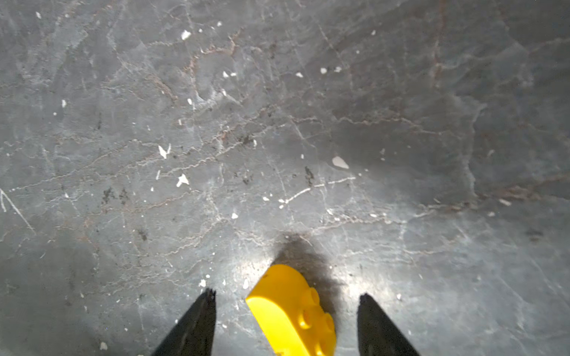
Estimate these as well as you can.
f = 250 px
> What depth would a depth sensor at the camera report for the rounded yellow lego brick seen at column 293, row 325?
about 0.128 metres
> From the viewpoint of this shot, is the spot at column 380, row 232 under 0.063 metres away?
no
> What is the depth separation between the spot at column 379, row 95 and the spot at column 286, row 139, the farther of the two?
about 0.022 metres
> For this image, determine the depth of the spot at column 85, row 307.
about 0.254 metres
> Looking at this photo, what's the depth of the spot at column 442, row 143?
about 0.116 metres
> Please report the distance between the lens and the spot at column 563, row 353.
about 0.116 metres
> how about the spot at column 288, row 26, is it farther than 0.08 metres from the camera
yes
